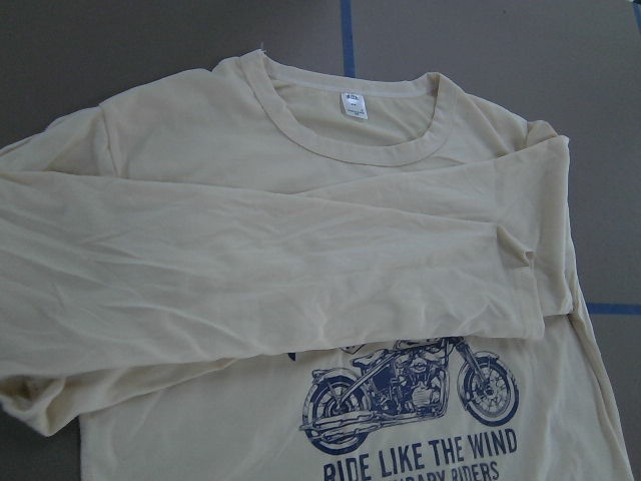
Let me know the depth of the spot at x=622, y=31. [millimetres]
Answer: 489 millimetres
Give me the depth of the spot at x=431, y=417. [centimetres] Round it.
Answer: 32 centimetres
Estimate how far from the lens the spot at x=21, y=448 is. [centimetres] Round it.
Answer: 25 centimetres
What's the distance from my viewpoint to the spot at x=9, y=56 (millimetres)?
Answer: 301 millimetres
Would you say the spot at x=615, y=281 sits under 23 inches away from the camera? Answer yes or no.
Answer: yes
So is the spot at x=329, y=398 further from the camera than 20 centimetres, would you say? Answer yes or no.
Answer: yes
